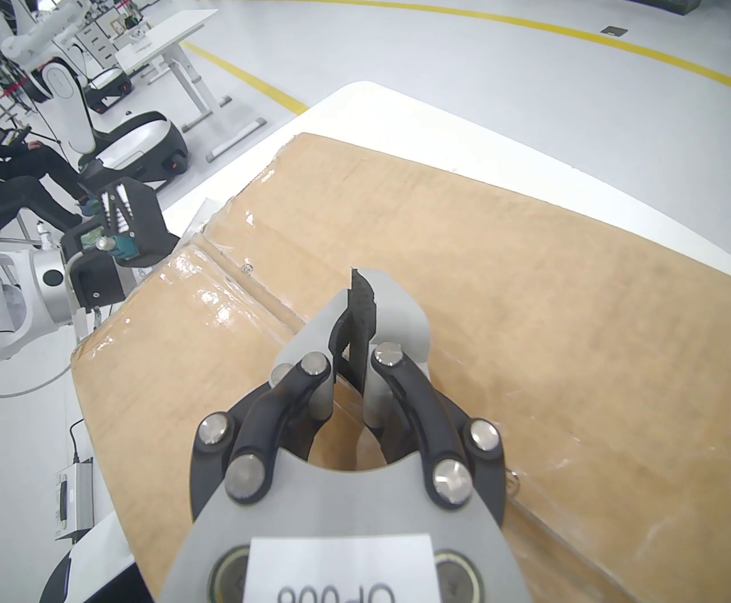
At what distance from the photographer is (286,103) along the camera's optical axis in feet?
6.14

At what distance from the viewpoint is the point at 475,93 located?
1.37 meters

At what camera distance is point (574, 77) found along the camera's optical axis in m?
1.22

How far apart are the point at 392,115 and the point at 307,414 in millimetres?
524

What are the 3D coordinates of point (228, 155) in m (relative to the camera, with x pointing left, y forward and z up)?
(0.783, 1.739, 0.888)

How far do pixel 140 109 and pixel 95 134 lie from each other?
162.6cm

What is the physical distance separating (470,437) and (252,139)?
6.876ft

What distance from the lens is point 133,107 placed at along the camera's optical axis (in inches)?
111.61

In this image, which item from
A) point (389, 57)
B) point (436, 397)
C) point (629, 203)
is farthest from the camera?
point (389, 57)

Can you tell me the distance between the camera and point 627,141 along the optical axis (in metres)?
0.98

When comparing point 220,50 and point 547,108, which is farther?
point 220,50

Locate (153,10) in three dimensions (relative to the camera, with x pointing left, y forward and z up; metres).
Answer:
(3.521, 4.417, 5.123)

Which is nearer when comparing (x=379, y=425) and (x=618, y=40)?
(x=379, y=425)

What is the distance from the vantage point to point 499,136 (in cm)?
37.1

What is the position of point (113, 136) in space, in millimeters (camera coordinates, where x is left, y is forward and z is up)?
(1486, 1643, 997)

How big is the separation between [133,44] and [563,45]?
2.55 m

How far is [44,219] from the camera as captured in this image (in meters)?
1.41

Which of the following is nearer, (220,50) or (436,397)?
(436,397)

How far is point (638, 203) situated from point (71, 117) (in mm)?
2387

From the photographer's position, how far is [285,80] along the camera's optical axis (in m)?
2.05

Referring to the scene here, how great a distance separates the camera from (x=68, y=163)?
1536mm

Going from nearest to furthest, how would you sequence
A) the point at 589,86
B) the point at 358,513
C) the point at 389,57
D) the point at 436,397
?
1. the point at 358,513
2. the point at 436,397
3. the point at 589,86
4. the point at 389,57

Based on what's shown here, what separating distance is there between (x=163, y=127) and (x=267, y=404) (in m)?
2.19
